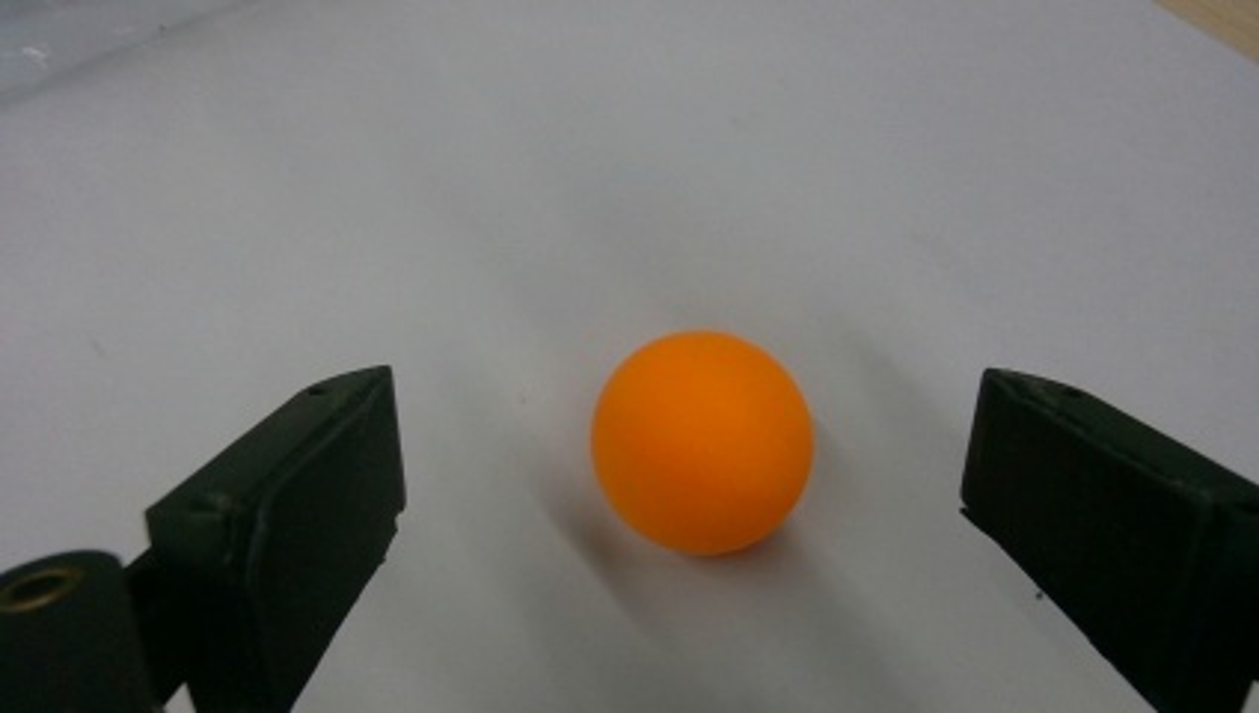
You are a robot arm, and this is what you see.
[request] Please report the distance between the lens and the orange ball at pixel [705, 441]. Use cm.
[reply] 10 cm, roughly.
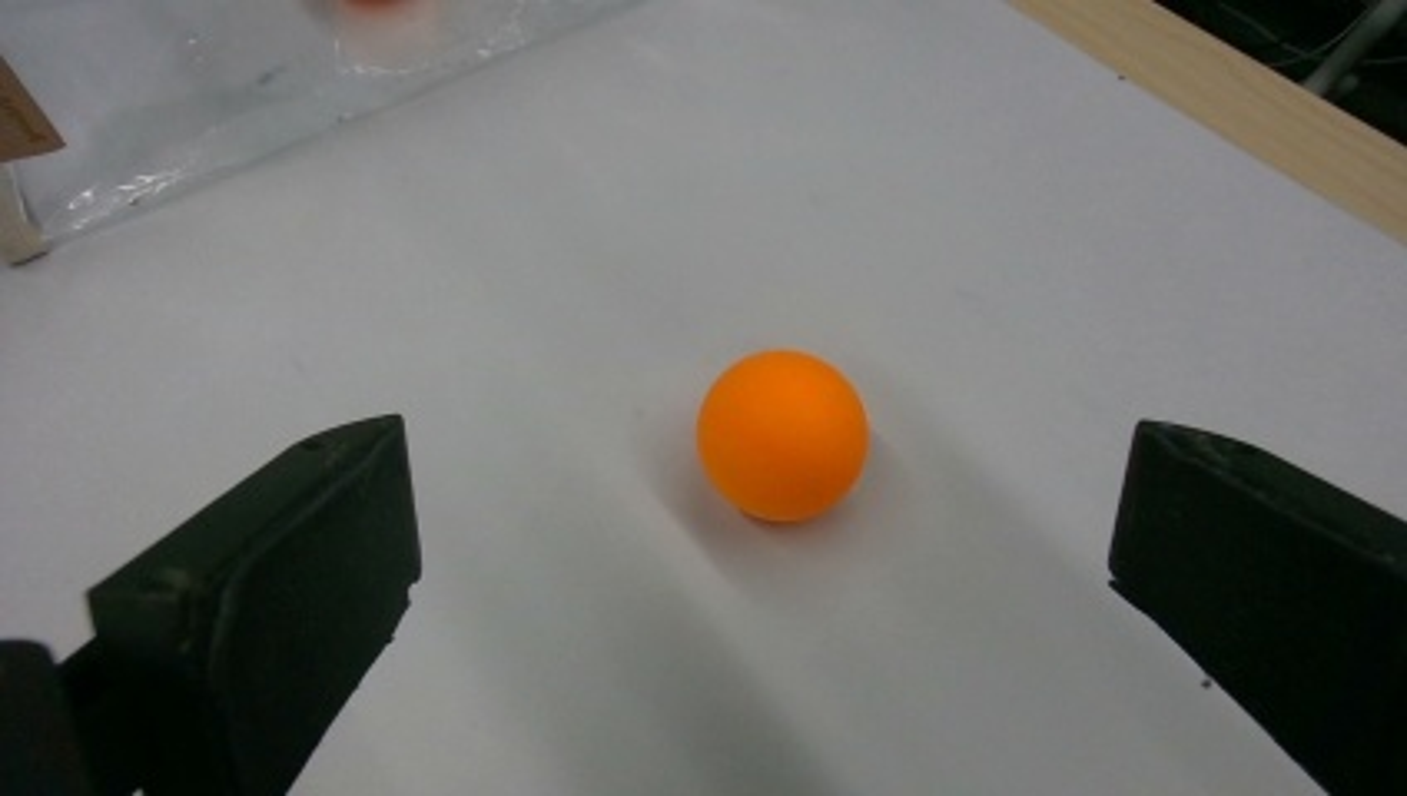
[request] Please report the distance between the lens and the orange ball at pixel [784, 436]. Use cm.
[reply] 15 cm, roughly.
